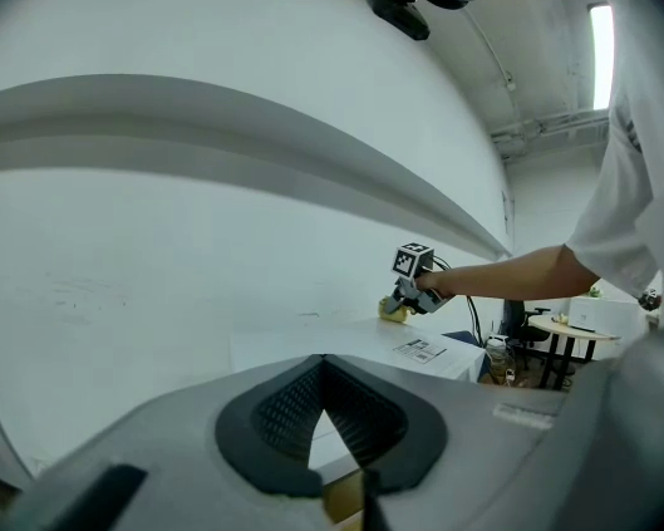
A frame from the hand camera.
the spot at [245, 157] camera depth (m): 0.446
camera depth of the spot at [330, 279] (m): 0.610
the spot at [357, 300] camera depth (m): 0.677
